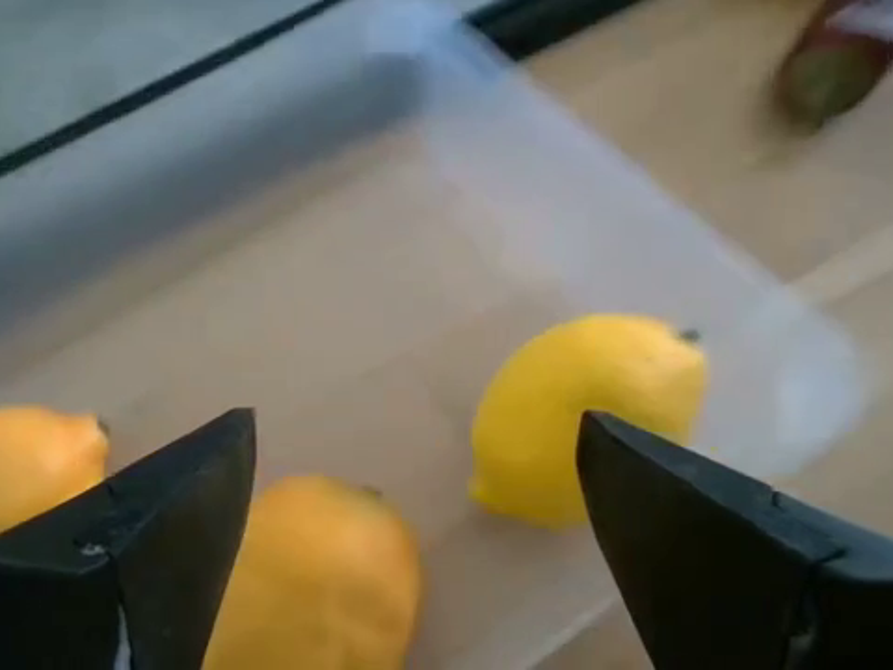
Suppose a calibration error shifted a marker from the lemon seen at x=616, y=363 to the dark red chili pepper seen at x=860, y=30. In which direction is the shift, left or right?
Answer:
right
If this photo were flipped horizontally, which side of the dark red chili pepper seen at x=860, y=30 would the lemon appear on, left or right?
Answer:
right
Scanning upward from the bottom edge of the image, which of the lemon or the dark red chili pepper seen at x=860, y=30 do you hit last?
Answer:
the dark red chili pepper
